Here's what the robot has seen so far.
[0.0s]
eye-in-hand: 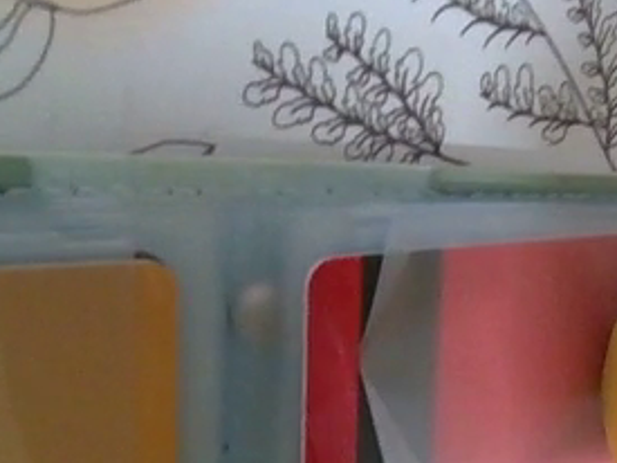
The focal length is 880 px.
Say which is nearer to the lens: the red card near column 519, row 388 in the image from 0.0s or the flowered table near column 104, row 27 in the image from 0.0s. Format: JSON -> {"answer": "flowered table"}
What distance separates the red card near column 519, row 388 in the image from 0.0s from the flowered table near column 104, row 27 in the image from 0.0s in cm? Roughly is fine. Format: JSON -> {"answer_cm": 6}
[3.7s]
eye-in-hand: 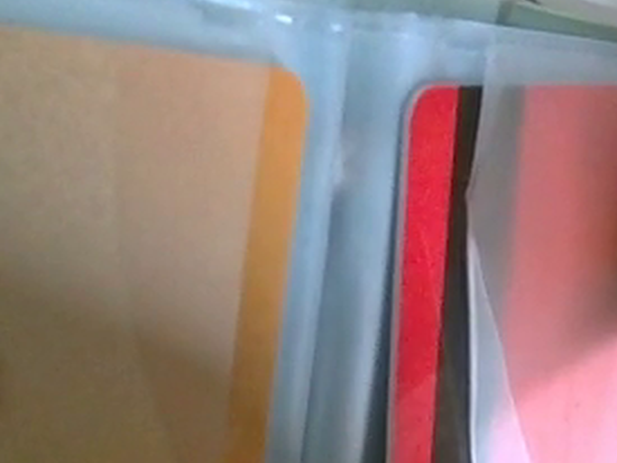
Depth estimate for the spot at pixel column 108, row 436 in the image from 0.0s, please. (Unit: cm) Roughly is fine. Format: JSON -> {"answer_cm": 8}
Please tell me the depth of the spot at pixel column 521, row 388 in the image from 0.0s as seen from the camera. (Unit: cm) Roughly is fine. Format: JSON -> {"answer_cm": 11}
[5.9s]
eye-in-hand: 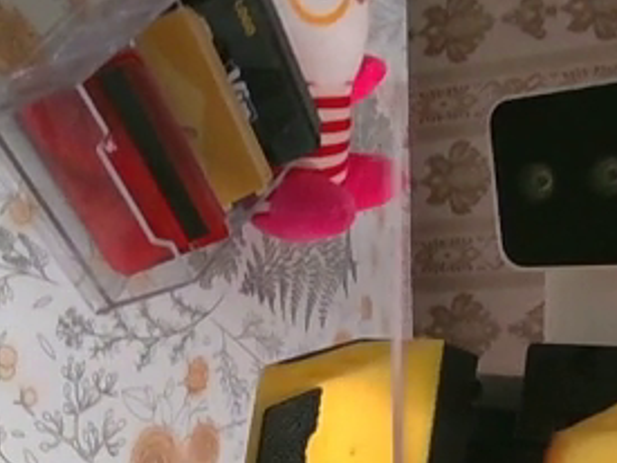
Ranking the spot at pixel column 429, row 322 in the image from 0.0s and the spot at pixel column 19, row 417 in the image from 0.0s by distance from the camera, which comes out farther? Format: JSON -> {"answer": "spot at pixel column 429, row 322 in the image from 0.0s"}
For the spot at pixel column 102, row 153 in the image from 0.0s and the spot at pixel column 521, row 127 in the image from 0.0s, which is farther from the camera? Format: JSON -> {"answer": "spot at pixel column 521, row 127 in the image from 0.0s"}
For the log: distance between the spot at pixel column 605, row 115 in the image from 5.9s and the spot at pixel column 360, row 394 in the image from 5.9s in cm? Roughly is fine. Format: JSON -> {"answer_cm": 8}
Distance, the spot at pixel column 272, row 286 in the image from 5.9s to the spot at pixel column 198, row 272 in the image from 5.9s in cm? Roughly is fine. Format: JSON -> {"answer_cm": 8}
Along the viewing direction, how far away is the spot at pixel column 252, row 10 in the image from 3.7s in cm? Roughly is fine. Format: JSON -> {"answer_cm": 7}
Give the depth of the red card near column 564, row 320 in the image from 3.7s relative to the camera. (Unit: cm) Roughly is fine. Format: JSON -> {"answer_cm": 10}
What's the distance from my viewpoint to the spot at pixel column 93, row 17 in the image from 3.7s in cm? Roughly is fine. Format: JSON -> {"answer_cm": 6}
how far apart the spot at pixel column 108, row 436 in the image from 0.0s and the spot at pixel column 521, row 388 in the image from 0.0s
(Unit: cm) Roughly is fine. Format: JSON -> {"answer_cm": 5}
